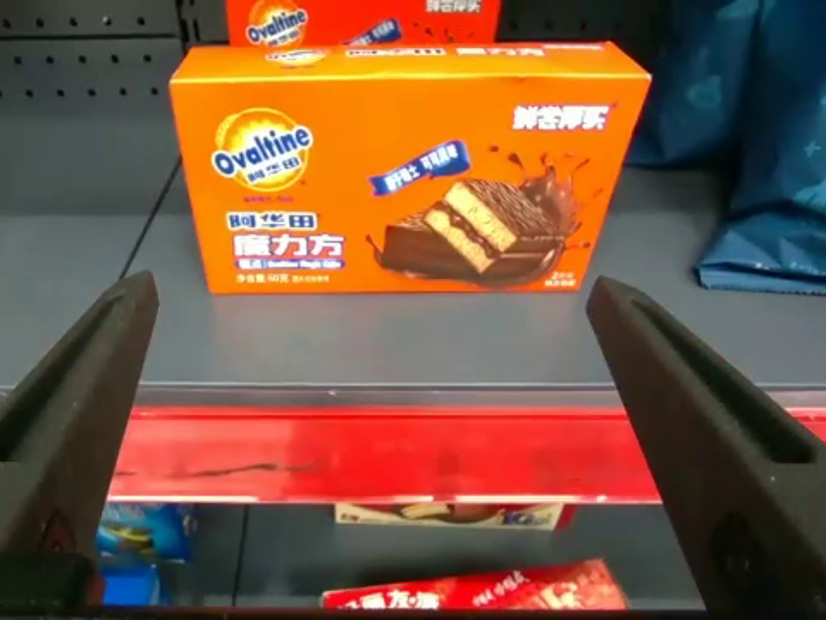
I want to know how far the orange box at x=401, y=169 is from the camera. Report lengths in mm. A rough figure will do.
238
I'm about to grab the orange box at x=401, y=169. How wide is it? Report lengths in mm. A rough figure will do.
108
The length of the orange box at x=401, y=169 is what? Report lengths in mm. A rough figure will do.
184
